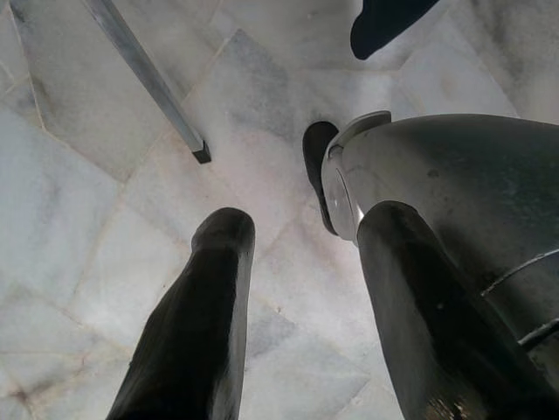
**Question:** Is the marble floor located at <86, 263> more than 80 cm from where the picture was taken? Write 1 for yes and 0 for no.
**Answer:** 0

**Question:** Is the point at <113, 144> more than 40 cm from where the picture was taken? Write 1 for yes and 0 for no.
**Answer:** 1

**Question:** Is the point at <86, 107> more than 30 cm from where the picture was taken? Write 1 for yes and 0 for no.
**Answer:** 1

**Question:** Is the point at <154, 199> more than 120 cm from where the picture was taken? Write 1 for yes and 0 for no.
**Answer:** 0

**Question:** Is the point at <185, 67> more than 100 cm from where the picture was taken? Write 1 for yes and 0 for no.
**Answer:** 0

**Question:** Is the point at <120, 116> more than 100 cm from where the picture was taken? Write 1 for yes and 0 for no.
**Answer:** 0

